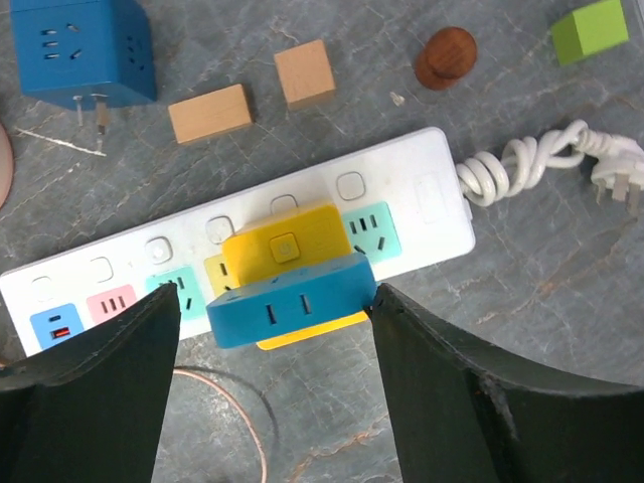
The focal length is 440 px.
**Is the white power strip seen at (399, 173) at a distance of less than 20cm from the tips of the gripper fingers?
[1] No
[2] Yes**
2

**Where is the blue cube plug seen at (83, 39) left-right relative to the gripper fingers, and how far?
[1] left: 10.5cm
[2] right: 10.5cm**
1

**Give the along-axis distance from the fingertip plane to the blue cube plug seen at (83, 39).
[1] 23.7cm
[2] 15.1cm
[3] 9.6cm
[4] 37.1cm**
2

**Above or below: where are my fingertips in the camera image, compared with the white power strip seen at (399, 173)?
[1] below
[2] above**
1

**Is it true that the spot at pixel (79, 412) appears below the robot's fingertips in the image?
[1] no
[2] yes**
2

